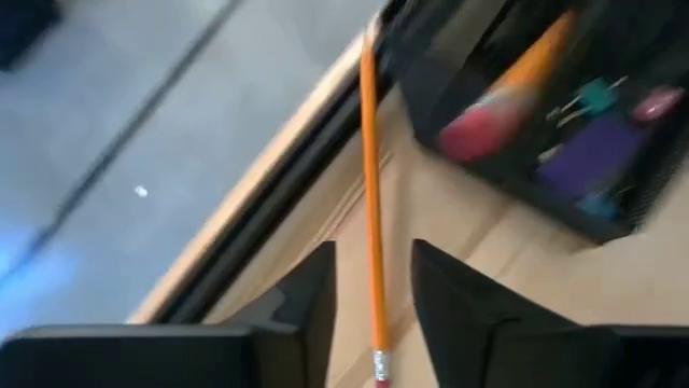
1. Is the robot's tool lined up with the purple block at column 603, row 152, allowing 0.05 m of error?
no
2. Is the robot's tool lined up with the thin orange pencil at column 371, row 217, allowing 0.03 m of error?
yes
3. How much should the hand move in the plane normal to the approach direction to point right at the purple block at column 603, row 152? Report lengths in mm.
right 107; up 21
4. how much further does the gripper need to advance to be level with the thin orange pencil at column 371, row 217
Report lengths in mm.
72
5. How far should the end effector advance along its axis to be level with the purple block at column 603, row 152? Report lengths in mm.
60
